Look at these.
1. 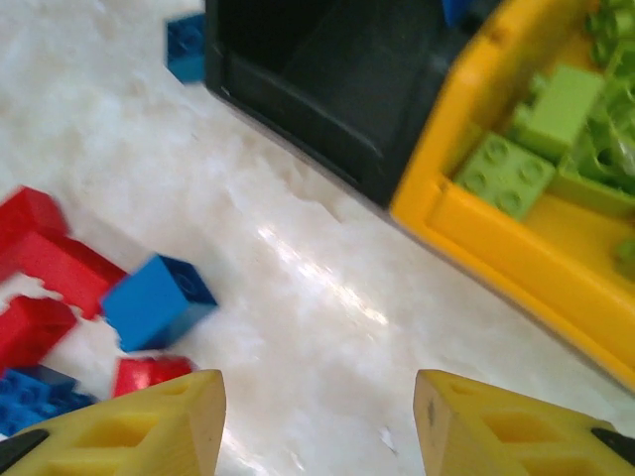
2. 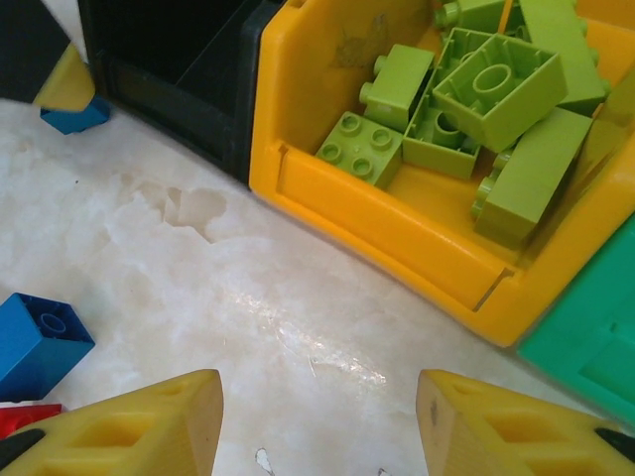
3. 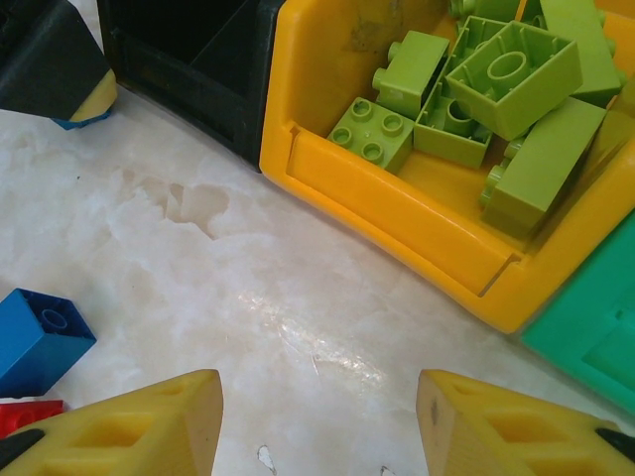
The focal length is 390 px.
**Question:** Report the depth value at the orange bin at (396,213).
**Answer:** 0.141 m

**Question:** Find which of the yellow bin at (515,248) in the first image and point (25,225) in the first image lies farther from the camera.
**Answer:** point (25,225) in the first image

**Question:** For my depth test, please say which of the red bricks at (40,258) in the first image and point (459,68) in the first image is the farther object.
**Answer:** the red bricks at (40,258) in the first image

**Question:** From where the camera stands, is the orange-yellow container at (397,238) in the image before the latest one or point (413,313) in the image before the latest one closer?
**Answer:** the orange-yellow container at (397,238) in the image before the latest one

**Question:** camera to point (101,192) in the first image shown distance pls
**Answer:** 0.245 m

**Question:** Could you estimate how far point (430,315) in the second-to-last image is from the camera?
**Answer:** 0.170 m

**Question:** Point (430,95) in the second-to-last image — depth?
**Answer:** 0.170 m

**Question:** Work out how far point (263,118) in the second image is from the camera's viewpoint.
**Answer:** 0.153 m

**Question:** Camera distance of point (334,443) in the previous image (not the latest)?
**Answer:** 0.161 m

